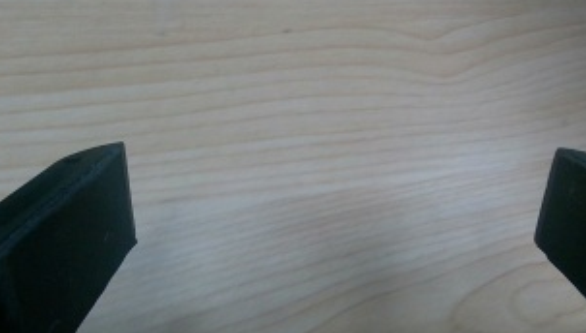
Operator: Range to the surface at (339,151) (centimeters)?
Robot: 15.5 cm
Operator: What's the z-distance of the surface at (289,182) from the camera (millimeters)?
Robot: 146 mm
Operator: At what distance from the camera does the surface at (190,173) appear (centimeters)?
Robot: 14.5 cm
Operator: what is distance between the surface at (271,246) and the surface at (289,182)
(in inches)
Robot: 1.0 in
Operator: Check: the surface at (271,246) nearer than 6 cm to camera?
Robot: no
